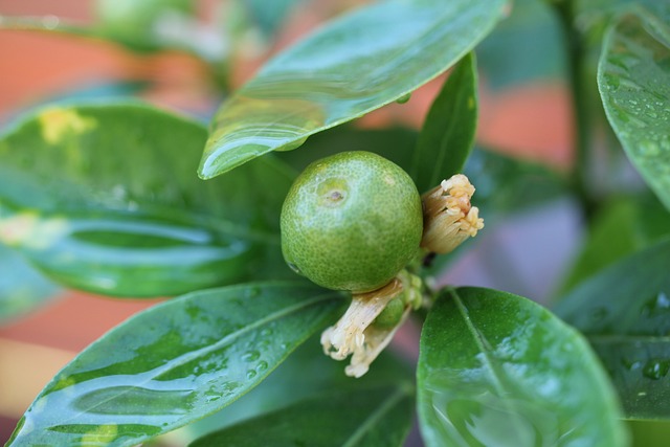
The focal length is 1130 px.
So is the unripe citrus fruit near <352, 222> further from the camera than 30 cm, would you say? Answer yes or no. No
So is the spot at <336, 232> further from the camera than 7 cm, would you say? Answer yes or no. Yes
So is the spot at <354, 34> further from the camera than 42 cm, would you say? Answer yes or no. No
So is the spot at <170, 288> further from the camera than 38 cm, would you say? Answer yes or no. No
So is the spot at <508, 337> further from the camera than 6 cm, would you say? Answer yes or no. Yes
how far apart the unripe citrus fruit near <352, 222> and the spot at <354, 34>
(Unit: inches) 1.9
